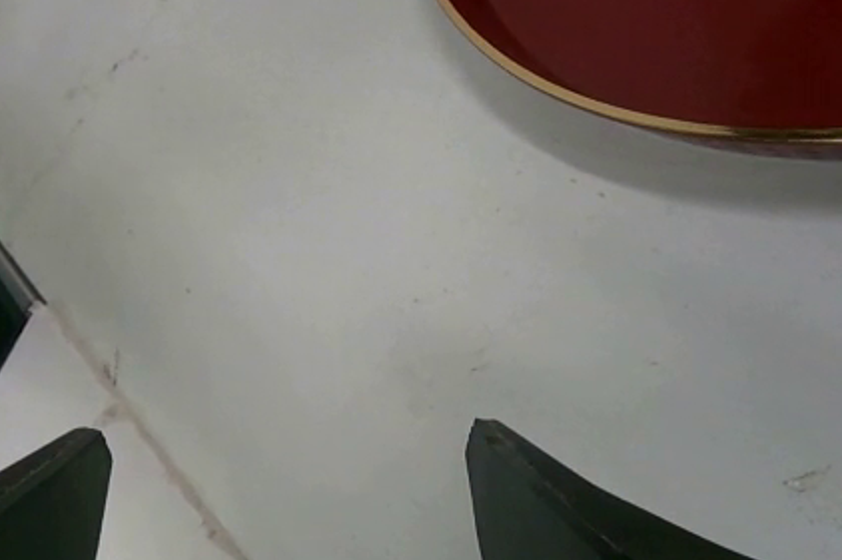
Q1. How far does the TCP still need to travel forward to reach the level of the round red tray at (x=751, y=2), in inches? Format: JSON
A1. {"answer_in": 4.5}

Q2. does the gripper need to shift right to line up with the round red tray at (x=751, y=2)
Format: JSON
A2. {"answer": true}

